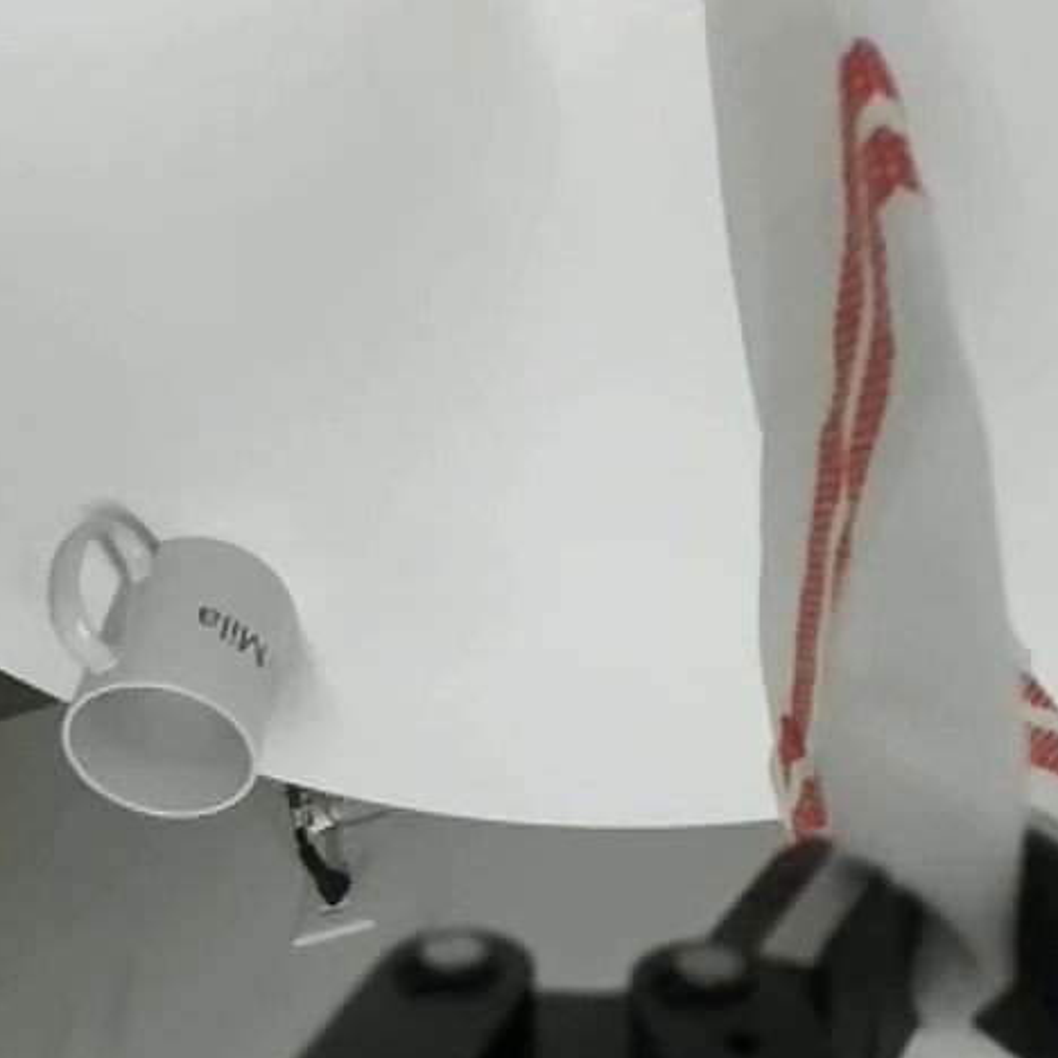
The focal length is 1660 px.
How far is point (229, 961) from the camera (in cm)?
138.8
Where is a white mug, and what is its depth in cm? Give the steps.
Pixel: (186, 643)
Endpoints: (116, 800), (192, 540)
Apparent size = √((192 - 116)² + (800 - 540)²) = 271 px
True size ≈ 12.0 cm
Depth = focal length × true size / apparent size = 1660 × 12.0 / 271 = 73.5 cm
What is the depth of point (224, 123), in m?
0.609
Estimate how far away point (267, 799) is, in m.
1.505
